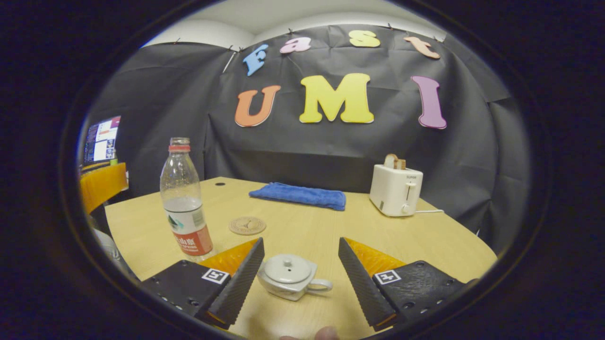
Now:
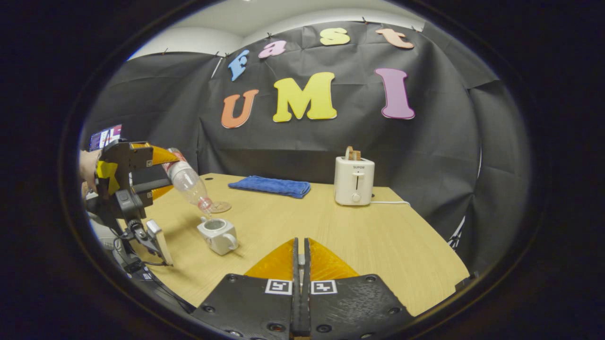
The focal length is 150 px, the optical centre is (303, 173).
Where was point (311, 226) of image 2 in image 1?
[377, 244]
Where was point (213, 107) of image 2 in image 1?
[225, 103]
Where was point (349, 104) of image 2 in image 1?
[386, 109]
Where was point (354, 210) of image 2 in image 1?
[402, 221]
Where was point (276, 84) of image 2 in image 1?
[303, 81]
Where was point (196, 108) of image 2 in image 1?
[205, 103]
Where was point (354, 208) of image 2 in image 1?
[402, 219]
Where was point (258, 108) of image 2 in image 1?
[280, 106]
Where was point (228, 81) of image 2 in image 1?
[243, 76]
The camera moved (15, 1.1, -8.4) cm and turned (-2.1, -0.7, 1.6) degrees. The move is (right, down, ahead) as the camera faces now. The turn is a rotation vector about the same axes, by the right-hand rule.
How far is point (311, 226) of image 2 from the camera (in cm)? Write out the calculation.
In image 1: (377, 244)
Lens distortion: too large to triangulate
Depth by eye ≈ 35.6 cm
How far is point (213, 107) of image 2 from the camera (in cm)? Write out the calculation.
In image 1: (225, 103)
Lens distortion: too large to triangulate
Depth by eye ≈ 93.7 cm
